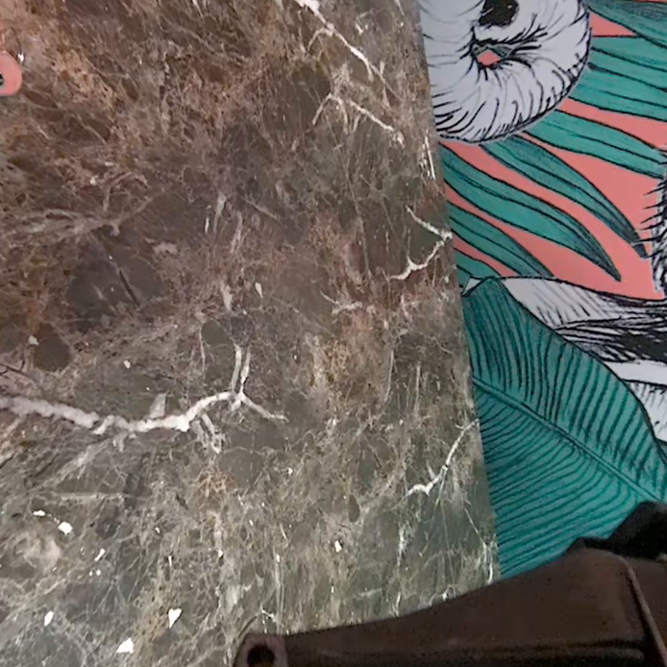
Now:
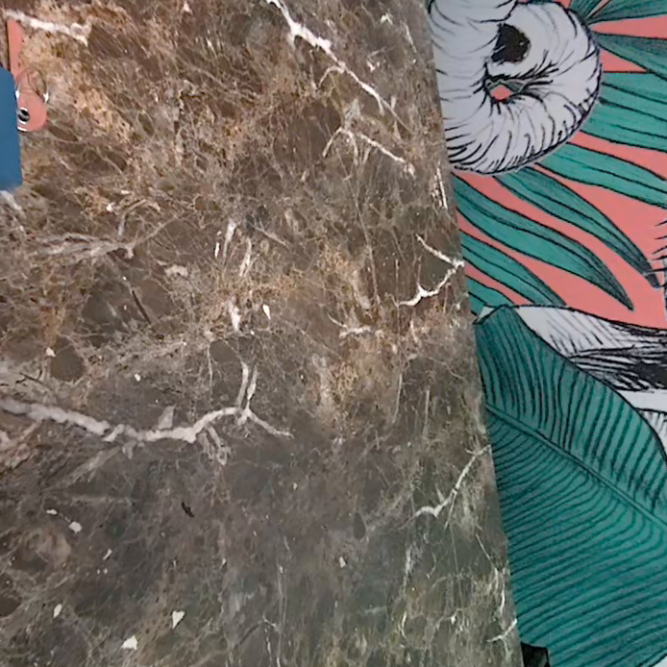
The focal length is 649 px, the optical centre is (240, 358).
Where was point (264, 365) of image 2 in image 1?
[257, 346]
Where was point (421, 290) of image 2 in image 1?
[411, 264]
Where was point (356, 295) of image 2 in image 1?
[347, 270]
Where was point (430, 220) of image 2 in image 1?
[418, 191]
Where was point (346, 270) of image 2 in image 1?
[337, 244]
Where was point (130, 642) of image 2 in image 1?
[126, 645]
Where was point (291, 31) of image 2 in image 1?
out of view
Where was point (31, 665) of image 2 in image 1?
out of view
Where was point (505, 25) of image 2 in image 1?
out of view
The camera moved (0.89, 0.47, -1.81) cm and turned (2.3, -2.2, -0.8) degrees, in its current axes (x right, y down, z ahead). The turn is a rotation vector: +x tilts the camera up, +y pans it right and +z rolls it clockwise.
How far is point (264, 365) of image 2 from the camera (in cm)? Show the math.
Same point in image 1: (257, 346)
Lens distortion: small
Without the rotation = (257, 346) rotated by (-2.3, 2.2, 0.8) degrees = (282, 372)
Shift in x = 282 − 264 = 18 px
Pixels from centre = 282 − 240 = 42 px
Depth = (focal length × move right − pixels from centre × move ahead) / shift = (649 × 0.89 − 42 × (-1.81)) / 18 = (577.61 − (-76.02)) / 18 = 653.63 / 18 = 36.3 cm
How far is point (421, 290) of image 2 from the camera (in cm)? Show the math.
Same point in image 1: (411, 264)
Lens distortion: small
Without the rotation = (411, 264) rotated by (-2.3, 2.2, 0.8) degrees = (438, 292)
Shift in x = 438 − 421 = 17 px
Pixels from centre = 438 − 240 = 198 px
Depth = (focal length × move right − pixels from centre × move ahead) / shift = (649 × 0.89 − 198 × (-1.81)) / 17 = (577.61 − (-358.38)) / 17 = 935.99 / 17 = 55.1 cm
